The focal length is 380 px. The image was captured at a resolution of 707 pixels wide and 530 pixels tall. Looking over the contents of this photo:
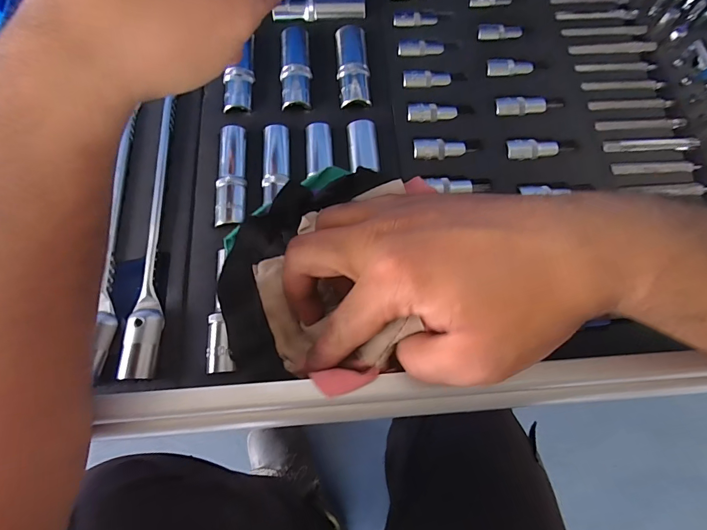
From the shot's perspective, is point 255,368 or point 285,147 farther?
point 285,147

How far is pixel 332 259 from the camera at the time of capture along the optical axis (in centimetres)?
17.6

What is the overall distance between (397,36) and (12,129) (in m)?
0.28

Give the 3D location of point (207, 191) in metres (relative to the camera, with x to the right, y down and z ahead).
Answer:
(-0.101, -0.051, 0.262)

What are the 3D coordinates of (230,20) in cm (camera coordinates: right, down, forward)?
(-5.3, -10.5, 16.2)

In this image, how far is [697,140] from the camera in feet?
0.92

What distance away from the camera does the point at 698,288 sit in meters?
0.14

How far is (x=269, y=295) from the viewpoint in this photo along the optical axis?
217 mm

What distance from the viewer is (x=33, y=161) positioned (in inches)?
5.13

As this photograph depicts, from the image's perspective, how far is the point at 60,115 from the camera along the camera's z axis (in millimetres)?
132

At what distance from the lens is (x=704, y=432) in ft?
2.31

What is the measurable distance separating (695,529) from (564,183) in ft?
3.00

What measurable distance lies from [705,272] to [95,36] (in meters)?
0.24

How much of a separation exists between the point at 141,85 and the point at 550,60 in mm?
306

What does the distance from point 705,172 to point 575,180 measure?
0.09 meters

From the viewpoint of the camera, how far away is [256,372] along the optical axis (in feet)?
0.71

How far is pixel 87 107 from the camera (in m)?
0.14

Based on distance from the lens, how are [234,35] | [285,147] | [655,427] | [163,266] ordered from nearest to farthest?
[234,35]
[163,266]
[285,147]
[655,427]

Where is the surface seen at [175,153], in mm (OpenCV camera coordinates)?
(-128, -80, 271)

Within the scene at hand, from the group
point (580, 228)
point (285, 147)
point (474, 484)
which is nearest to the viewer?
point (580, 228)

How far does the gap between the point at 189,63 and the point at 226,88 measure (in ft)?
0.48

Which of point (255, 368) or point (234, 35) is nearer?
point (234, 35)

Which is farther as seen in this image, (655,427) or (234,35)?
(655,427)
